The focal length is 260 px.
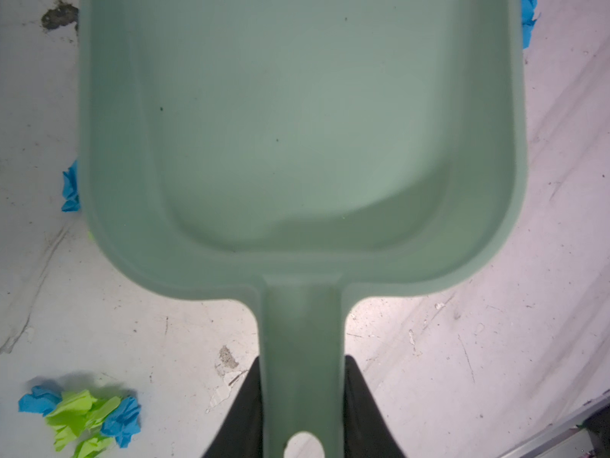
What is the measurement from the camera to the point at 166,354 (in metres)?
0.195

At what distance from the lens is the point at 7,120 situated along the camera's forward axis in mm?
172

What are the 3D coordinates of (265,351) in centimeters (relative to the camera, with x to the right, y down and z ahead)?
(-1.2, 3.3, 7.6)

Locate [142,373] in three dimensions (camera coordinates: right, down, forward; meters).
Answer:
(-0.122, 0.101, 0.195)

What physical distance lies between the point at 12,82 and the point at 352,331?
0.947 ft

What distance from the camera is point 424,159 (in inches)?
4.07

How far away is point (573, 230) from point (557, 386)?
12.8 centimetres

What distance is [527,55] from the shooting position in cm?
19.7

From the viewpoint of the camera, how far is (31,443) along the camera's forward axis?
0.193 metres

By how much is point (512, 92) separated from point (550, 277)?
0.211m

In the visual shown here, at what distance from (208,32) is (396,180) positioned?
3.61 inches

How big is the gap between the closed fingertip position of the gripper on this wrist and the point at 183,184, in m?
0.084

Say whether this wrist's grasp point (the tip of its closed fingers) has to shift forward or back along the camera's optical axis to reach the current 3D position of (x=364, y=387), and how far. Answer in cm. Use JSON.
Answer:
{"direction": "back", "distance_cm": 1.7}

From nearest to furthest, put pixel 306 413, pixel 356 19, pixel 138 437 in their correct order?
pixel 306 413 → pixel 356 19 → pixel 138 437

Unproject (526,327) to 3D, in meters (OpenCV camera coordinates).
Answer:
(0.187, 0.077, 0.218)

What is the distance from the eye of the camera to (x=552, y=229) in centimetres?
21.2

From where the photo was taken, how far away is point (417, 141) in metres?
0.103

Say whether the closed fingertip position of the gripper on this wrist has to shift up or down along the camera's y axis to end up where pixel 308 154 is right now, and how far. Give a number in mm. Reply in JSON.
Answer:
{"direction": "up", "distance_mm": 78}

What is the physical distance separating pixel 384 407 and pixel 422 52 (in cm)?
23.2

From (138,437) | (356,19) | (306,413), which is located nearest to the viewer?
(306,413)

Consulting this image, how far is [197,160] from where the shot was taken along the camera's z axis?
0.348 ft

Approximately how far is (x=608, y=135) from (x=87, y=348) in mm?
436

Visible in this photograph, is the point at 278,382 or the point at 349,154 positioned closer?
the point at 278,382

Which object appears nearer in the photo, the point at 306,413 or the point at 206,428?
the point at 306,413

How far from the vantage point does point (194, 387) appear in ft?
0.653

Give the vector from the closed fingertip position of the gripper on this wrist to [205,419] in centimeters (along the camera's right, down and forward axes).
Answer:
(-7.7, 8.9, 10.7)

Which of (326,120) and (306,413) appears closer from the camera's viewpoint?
(306,413)
